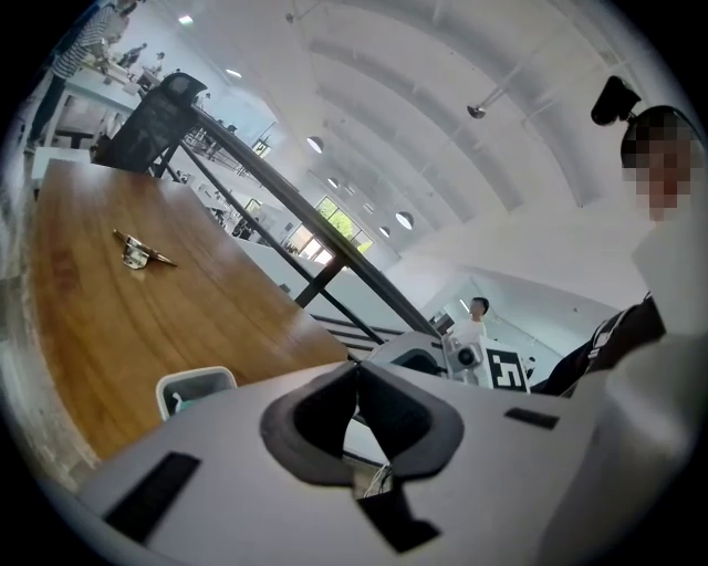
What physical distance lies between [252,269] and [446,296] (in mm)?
3458

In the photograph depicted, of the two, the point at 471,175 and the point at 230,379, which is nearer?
the point at 230,379

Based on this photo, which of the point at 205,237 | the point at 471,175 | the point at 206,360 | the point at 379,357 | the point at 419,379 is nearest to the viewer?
the point at 419,379

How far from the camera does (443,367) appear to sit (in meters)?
0.155

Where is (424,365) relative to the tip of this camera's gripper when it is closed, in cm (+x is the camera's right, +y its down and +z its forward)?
(6.9, 4.0, 5.1)

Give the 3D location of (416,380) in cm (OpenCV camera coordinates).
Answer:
(3.3, 5.4, 7.7)

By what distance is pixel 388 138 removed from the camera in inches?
129.16

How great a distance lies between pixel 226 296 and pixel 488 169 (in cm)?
376.4

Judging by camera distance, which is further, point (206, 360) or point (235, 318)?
point (235, 318)

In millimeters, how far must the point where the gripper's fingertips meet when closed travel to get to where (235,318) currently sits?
356

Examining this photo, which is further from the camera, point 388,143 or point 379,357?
point 388,143

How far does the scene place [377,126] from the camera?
3124 millimetres

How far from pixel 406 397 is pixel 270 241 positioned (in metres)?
0.785

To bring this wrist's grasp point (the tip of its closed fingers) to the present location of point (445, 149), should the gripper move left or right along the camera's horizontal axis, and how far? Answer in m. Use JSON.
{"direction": "right", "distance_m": 1.776}

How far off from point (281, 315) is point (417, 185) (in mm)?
4829

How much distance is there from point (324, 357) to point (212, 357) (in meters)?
0.314

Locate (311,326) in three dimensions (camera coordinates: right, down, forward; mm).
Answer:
(-147, 163, 558)

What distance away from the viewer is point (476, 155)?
2.072 meters

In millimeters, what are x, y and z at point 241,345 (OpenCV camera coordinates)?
(-232, 136, 294)

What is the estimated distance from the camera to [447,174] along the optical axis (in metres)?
2.992

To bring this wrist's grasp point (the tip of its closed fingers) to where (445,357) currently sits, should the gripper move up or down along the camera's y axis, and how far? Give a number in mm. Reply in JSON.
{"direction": "down", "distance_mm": 34}

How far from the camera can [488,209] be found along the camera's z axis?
9.302 feet

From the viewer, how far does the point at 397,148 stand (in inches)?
133.82

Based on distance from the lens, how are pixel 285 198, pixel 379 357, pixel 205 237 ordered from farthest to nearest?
pixel 285 198
pixel 205 237
pixel 379 357

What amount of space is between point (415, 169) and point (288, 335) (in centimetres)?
464.9

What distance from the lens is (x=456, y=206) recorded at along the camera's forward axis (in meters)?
3.573

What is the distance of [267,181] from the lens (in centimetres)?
61.2
